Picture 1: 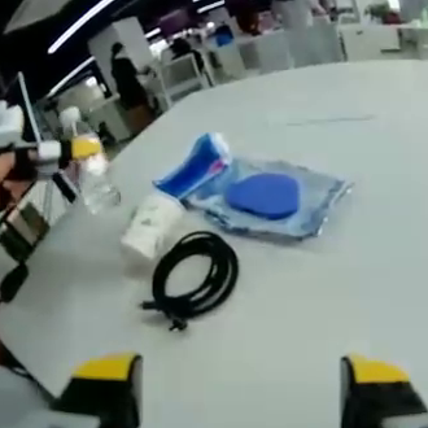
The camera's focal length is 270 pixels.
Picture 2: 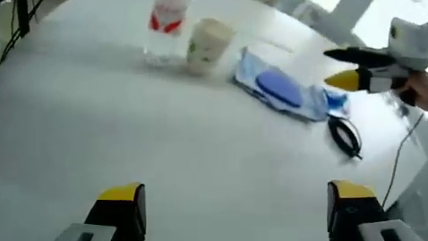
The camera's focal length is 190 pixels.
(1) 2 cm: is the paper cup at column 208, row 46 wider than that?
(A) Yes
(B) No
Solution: (A)
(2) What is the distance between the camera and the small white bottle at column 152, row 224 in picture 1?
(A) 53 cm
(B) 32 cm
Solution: (B)
